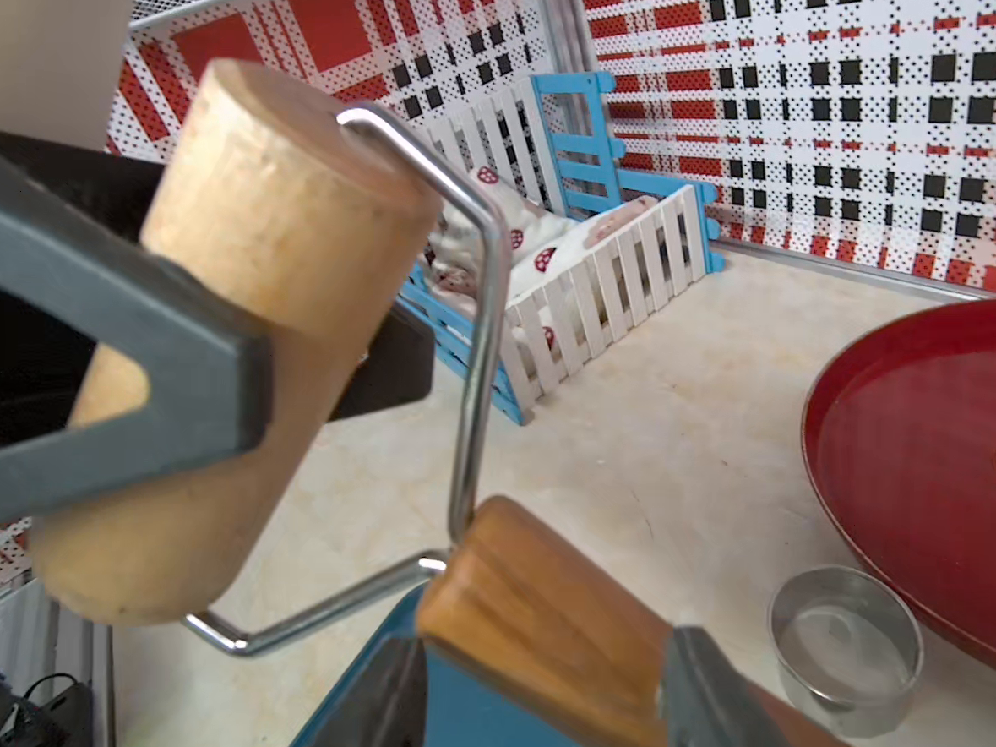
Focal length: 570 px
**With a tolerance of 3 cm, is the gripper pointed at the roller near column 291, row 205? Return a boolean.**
false

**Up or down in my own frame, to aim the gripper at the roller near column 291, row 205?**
up

